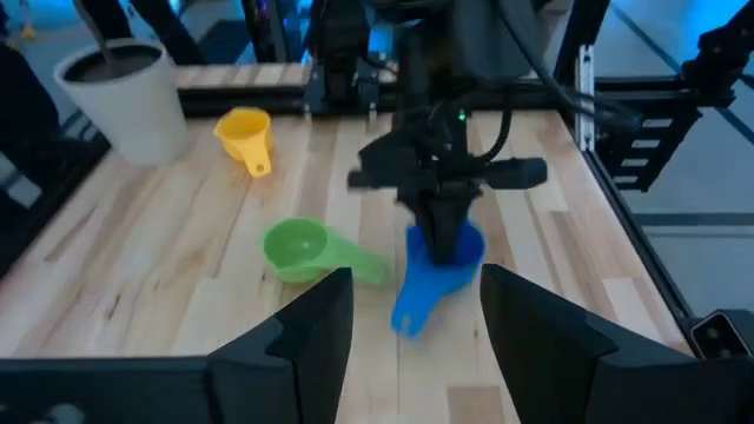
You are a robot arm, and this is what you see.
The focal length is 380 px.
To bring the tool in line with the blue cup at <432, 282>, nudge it right.
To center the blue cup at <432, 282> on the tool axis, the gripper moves 0.038 meters right and 0.125 meters down.
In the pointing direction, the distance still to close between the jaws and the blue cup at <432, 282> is 0.218 meters.
